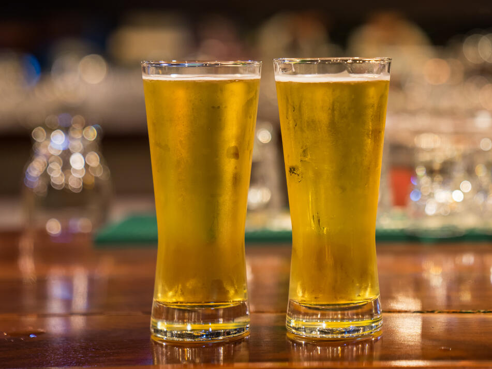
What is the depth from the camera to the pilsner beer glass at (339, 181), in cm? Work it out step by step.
Edge pixels: (332, 57), (332, 339)
Actual span across the view ≈ 17.5 cm
Span in pixels = 339 − 57 = 282 px
Focal length ≈ 2090 px
Distance = focal length × actual span / span in pixels = 2090 × 17.5 / 282 = 129.7 cm
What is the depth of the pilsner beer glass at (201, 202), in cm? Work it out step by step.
Edge pixels: (200, 61), (200, 341)
Actual span across the view ≈ 17.4 cm
Span in pixels = 341 − 61 = 280 px
Distance = focal length × actual span / span in pixels = 2090 × 17.4 / 280 = 129.9 cm
